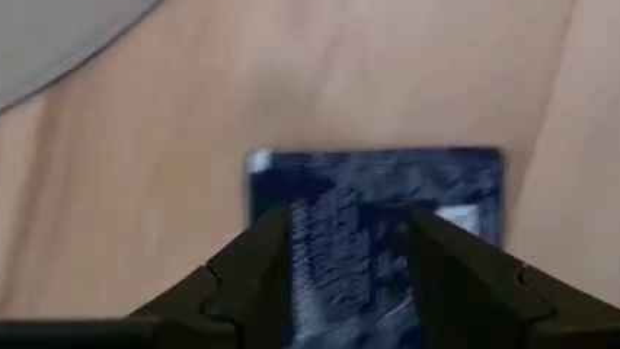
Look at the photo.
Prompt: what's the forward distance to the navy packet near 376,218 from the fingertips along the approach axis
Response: The navy packet near 376,218 lies ahead of the gripper tips, along the gripper axis, by 1.0 in.

